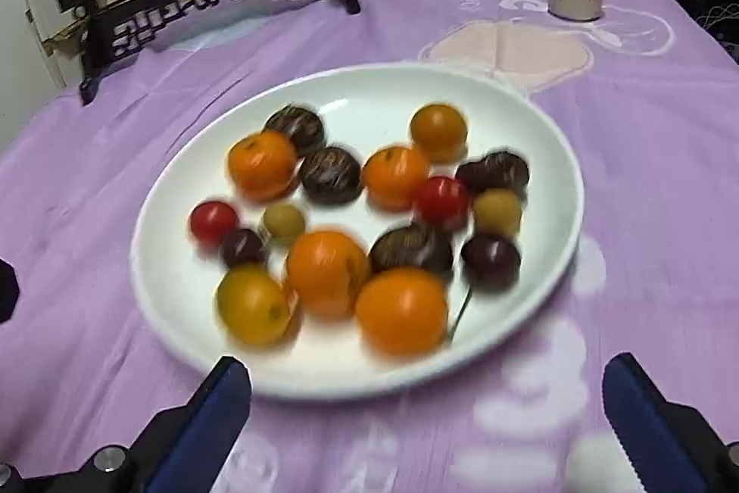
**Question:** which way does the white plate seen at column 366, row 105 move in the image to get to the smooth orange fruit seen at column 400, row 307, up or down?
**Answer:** down

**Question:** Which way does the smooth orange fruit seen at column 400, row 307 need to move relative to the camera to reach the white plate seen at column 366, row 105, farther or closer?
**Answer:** farther

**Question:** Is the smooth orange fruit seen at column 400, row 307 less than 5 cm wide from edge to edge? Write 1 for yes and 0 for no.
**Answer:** 1

